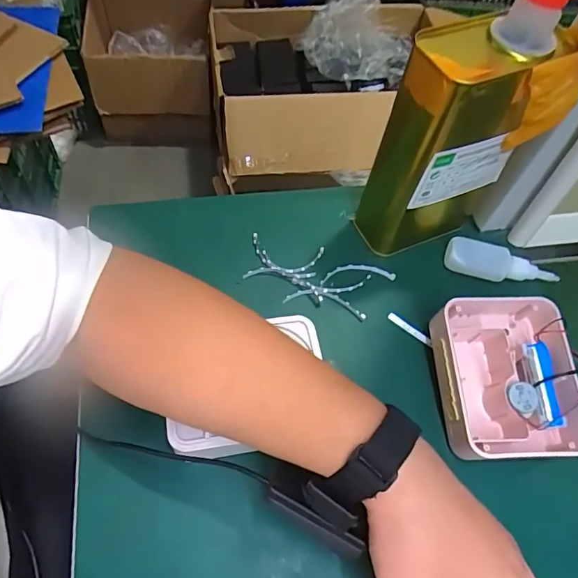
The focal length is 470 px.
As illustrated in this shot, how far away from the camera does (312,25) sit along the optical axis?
4.312 feet

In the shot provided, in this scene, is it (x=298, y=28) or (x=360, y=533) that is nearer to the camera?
(x=360, y=533)

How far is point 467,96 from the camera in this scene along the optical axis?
32.7cm

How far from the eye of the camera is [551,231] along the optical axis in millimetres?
626

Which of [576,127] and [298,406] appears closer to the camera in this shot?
[298,406]

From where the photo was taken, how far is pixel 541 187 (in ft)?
1.474

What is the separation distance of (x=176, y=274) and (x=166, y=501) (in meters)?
0.174

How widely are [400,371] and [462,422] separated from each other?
85 mm

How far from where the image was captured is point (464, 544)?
0.849 feet

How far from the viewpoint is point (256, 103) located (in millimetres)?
1140

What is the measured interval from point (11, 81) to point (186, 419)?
888 millimetres

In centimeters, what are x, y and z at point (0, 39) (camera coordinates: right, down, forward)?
(-64.3, -55.5, 102.2)

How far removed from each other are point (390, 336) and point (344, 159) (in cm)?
107.4

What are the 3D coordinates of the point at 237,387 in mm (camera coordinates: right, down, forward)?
(-32, 60, 283)

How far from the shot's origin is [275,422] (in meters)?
0.282

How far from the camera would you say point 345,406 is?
280 mm

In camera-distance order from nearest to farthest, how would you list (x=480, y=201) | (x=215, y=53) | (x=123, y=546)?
(x=123, y=546)
(x=480, y=201)
(x=215, y=53)

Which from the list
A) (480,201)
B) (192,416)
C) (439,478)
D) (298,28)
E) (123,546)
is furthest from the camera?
(298,28)

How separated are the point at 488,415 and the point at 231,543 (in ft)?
0.762

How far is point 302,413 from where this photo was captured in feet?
0.917

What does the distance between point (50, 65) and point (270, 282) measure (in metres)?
0.791

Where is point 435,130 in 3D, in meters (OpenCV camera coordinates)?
(0.109, -0.118, 0.355)
